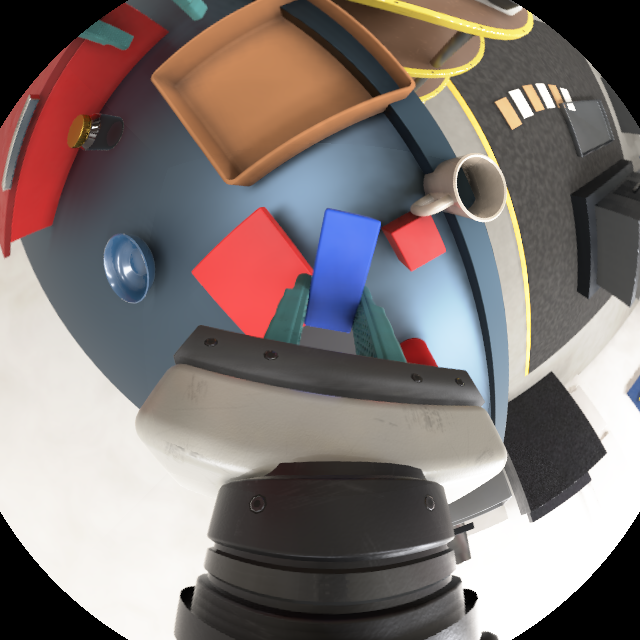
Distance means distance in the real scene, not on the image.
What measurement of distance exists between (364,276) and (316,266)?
1.24 inches

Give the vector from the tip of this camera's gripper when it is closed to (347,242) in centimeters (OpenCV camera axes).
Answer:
(0.7, -2.4, -5.3)

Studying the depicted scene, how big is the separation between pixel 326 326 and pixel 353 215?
0.078 meters

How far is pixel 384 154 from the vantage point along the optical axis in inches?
8.07

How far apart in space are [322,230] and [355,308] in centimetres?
5.7

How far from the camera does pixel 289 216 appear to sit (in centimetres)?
24.9

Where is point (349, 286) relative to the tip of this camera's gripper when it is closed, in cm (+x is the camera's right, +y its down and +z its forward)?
(1.0, 0.1, -3.9)

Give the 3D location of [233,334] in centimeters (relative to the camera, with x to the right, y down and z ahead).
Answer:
(-3.0, 0.5, 7.4)

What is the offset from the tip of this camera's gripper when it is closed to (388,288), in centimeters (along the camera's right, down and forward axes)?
(8.3, -2.0, 10.8)

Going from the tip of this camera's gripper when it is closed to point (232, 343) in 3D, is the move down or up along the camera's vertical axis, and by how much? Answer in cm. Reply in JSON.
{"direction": "down", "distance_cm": 3.0}

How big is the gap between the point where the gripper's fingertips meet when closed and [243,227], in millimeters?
108

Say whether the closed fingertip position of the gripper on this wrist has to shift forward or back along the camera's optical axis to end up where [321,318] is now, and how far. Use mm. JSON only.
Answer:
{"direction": "back", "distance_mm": 26}

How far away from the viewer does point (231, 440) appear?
0.041 metres

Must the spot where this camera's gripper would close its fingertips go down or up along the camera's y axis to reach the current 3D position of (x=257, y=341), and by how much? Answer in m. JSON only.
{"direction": "down", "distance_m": 0.030}

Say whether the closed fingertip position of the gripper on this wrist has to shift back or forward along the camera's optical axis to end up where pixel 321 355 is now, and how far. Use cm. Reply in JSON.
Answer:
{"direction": "back", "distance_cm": 11.0}

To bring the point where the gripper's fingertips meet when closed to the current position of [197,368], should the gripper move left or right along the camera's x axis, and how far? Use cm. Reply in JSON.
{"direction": "left", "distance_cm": 4.5}

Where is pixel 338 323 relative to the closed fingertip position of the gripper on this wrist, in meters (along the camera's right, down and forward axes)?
(0.004, 0.025, -0.025)

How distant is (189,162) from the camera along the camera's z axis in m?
0.207

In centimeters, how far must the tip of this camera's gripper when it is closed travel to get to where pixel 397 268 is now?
13.8

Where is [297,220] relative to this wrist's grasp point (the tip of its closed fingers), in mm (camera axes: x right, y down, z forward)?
(-36, -97, 68)
